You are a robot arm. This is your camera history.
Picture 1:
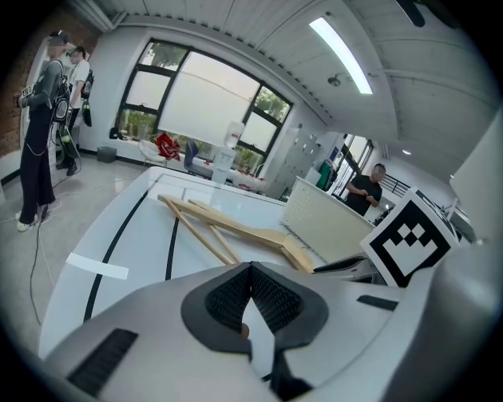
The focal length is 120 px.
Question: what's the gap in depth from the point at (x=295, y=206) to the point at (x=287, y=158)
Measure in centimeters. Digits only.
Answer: 216.3

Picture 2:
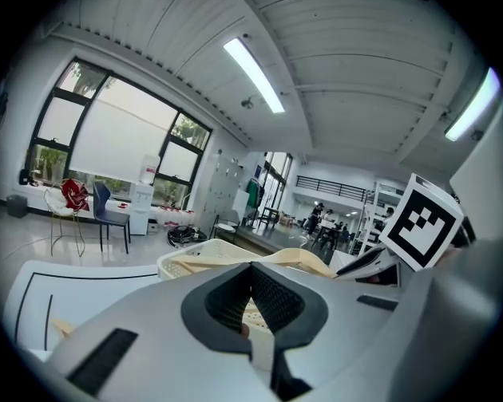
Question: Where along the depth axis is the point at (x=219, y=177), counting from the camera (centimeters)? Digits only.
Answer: 258.3

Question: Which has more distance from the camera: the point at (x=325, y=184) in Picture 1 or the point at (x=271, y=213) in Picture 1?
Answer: point at (x=325, y=184) in Picture 1

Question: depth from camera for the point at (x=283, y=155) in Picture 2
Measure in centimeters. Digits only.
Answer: 484.5

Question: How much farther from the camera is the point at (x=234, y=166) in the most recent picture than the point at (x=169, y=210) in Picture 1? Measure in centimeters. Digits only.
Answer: 264.2

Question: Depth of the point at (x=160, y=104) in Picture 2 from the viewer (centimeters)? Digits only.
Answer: 170.7

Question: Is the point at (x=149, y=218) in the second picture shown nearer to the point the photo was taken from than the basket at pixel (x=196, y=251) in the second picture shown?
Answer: no

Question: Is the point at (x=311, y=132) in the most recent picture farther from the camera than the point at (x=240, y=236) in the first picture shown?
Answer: yes

